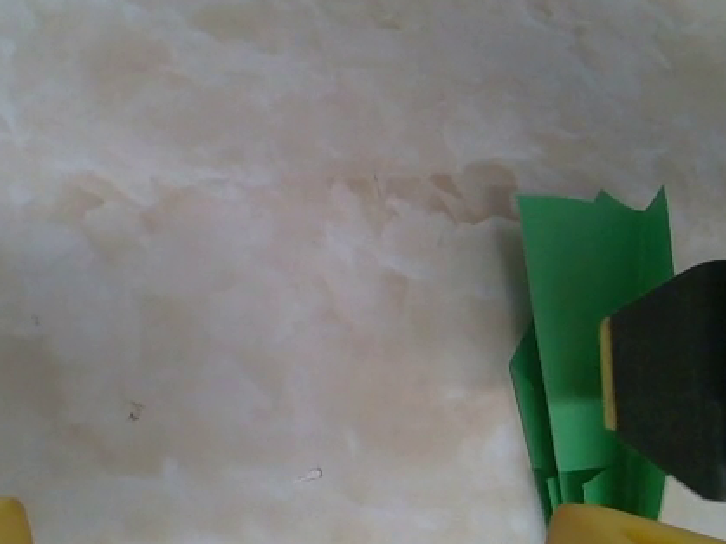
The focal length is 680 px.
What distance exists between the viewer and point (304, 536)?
200mm

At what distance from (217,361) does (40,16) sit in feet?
0.418

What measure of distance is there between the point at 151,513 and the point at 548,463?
0.136m

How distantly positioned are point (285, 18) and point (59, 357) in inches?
5.96

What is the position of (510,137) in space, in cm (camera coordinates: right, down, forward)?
(5.9, -5.5, 28.9)

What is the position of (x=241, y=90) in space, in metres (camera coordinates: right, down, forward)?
(-0.043, -0.064, 0.239)

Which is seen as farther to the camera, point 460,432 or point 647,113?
point 647,113

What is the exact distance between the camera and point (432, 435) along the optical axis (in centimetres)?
23.0

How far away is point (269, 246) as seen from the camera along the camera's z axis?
0.738 feet

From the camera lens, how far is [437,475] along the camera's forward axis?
0.226 meters

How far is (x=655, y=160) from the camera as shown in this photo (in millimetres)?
325

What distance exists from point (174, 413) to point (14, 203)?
0.078m

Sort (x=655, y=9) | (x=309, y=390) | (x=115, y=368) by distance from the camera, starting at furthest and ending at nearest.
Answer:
(x=655, y=9) → (x=309, y=390) → (x=115, y=368)

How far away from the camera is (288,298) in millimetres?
222

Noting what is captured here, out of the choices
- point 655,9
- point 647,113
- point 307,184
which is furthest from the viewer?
point 655,9

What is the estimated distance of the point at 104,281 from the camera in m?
0.197

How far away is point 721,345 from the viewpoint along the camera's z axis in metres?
0.175

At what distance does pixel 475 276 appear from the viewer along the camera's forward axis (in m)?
0.259

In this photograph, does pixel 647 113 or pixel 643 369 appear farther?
pixel 647 113

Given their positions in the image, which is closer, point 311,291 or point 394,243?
point 311,291

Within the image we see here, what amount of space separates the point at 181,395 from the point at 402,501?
3.09 inches

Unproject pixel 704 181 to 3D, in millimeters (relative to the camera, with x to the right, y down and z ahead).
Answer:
(157, -42, 336)

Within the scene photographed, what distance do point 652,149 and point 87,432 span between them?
27.1cm
